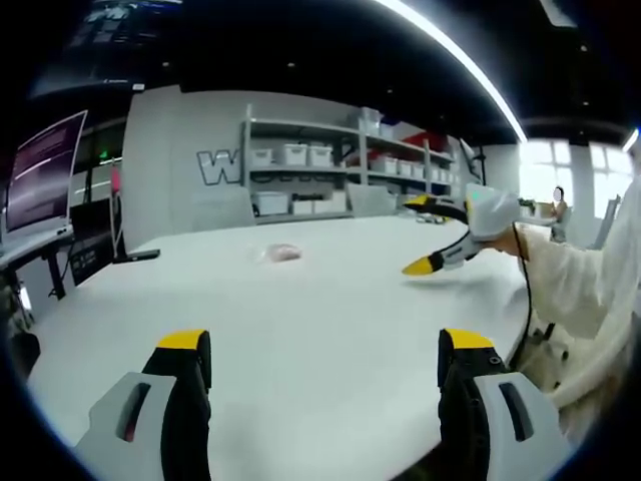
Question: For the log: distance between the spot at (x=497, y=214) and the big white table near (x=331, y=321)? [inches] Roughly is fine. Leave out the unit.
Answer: 10

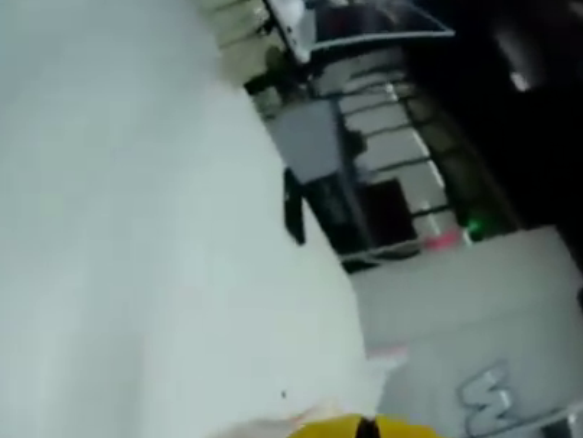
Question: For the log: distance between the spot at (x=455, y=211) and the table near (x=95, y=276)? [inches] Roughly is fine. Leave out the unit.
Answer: 151

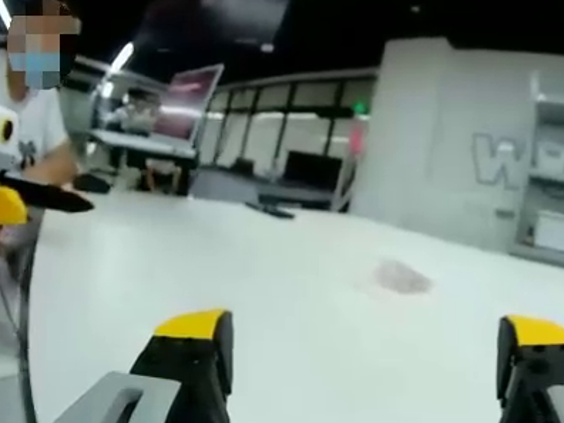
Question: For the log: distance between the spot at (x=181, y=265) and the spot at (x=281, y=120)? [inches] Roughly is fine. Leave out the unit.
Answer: 180

